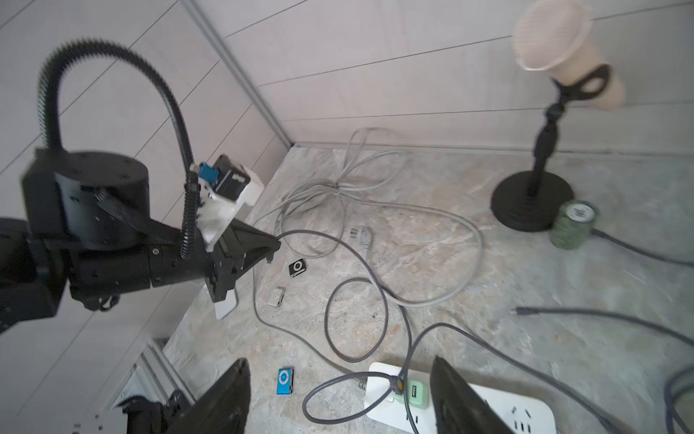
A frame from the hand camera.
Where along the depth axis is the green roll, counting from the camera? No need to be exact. 0.33 meters.
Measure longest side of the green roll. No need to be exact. 0.07 meters.
